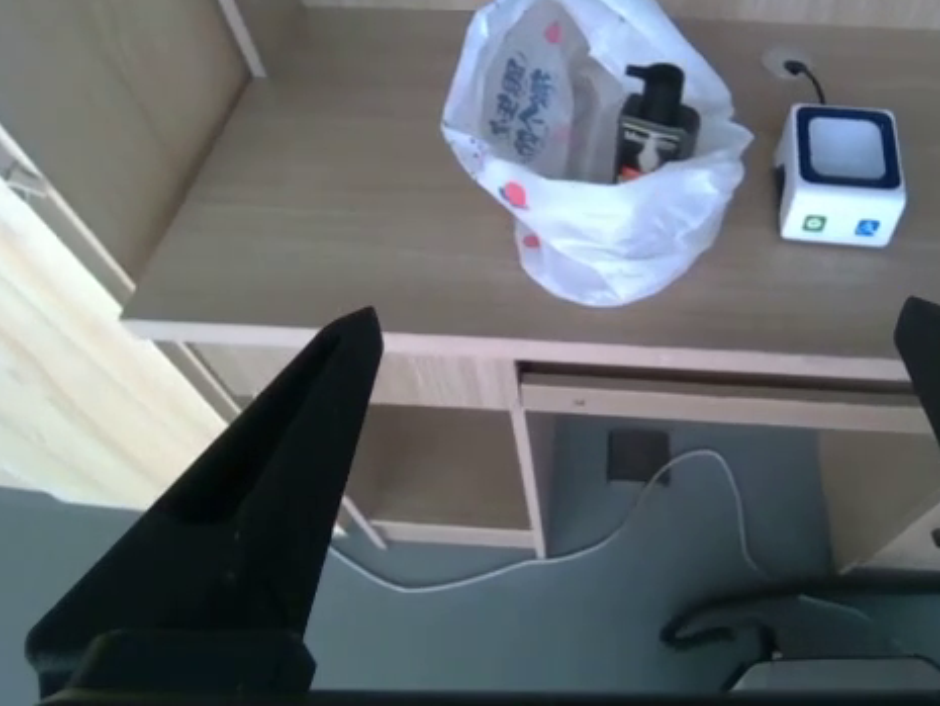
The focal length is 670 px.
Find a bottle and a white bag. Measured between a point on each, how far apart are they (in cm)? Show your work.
Bottle: at (658, 120), depth ≈ 52.9 cm
White bag: at (611, 239), depth ≈ 50.5 cm
Gap across the image ≈ 10.6 cm
Depth gap = 52.9 - 50.5 = 2.4 cm
Straight-line distance = √(gap across the image² + depth gap²) = √(10.6² + 2.4²) = 10.9 cm
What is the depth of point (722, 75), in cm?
73.1
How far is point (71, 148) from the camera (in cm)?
51.9
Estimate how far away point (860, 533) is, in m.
1.043
